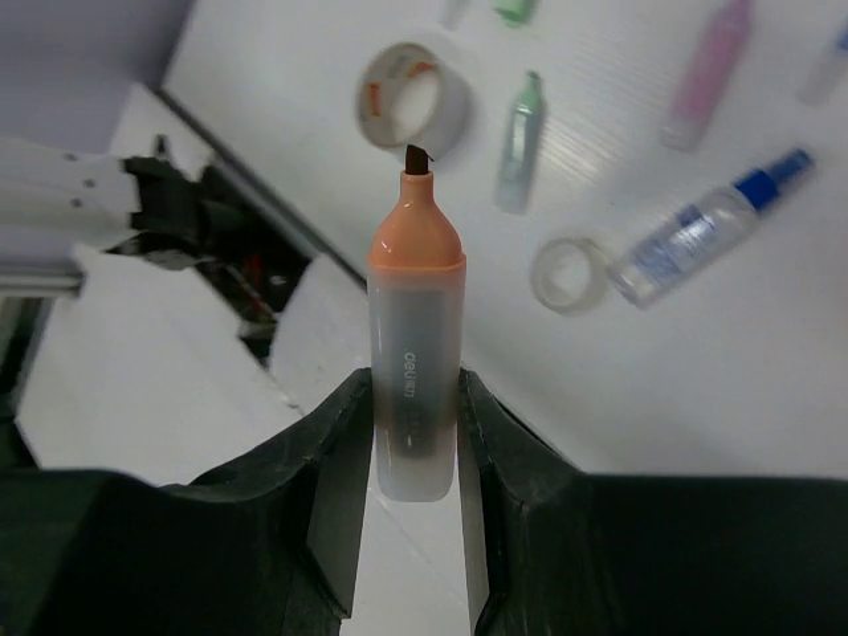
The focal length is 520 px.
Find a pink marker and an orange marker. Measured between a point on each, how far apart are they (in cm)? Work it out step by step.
Pink marker: at (722, 43), depth ≈ 32.7 cm
Orange marker: at (416, 259), depth ≈ 11.8 cm
Offset across the image ≈ 24.6 cm
Depth offset = 32.7 − 11.8 = 20.9 cm
Straight-line distance = √(offset across the image² + depth offset²) = √(24.6² + 20.9²) = 32.3 cm
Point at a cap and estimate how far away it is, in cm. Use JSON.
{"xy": [761, 186], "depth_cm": 30.2}
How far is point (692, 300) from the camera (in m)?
0.341
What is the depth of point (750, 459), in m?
0.323
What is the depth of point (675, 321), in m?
0.346
